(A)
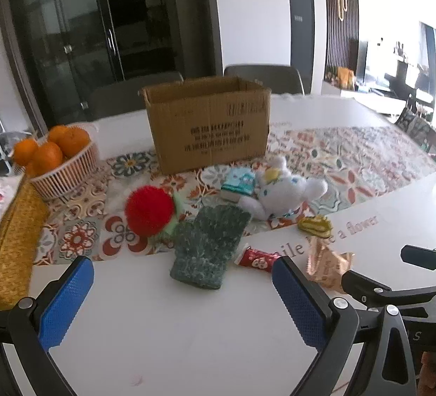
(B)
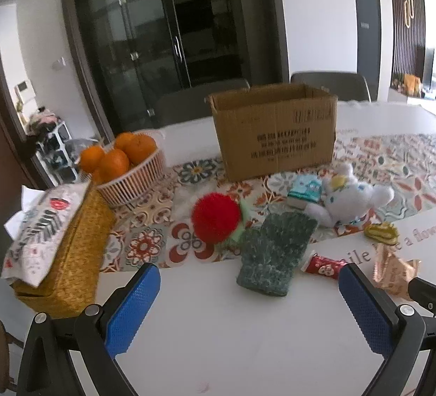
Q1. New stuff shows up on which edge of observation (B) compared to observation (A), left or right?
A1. left

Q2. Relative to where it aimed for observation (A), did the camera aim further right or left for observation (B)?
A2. left

